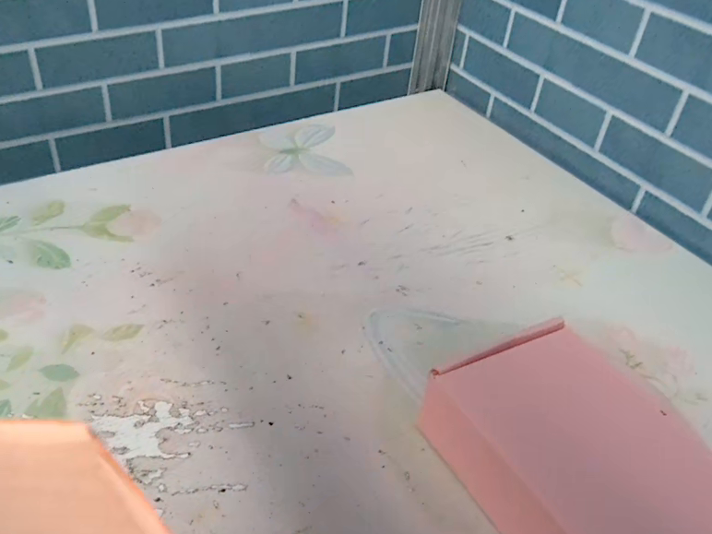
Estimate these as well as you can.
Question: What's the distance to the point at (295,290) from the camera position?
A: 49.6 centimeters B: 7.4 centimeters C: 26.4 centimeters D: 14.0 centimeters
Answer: A: 49.6 centimeters

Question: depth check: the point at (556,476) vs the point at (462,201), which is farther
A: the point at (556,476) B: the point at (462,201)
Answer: B: the point at (462,201)

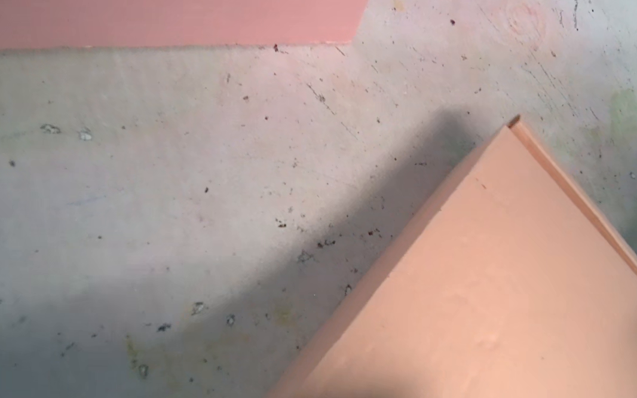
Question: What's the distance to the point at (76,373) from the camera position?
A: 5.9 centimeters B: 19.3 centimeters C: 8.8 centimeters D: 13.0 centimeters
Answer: D: 13.0 centimeters

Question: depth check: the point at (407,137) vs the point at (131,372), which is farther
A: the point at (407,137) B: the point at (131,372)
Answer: A: the point at (407,137)

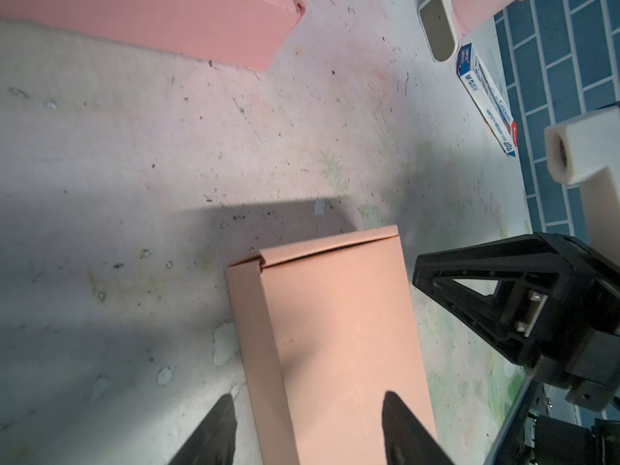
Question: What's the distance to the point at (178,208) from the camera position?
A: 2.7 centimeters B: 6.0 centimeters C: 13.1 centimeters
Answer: C: 13.1 centimeters

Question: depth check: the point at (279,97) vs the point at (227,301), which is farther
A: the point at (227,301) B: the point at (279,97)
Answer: B: the point at (279,97)

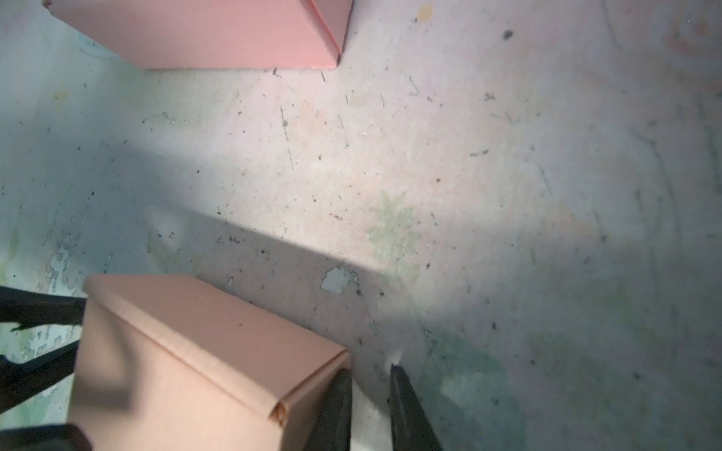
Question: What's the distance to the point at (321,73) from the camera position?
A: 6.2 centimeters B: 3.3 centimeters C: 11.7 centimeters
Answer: C: 11.7 centimeters

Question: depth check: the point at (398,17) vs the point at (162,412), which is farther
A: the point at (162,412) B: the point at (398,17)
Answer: B: the point at (398,17)

